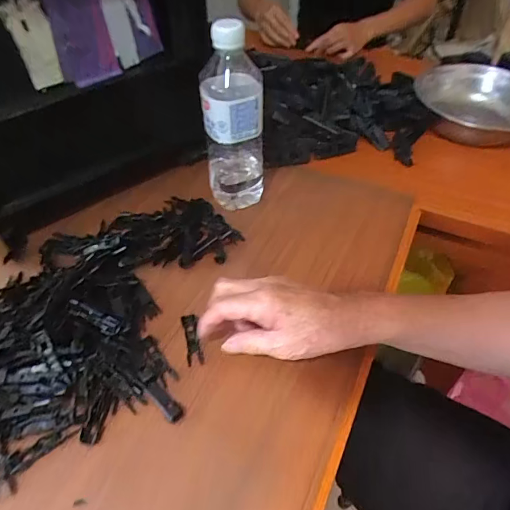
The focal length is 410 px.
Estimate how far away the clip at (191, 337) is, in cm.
39.6
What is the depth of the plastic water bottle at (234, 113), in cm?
46.5
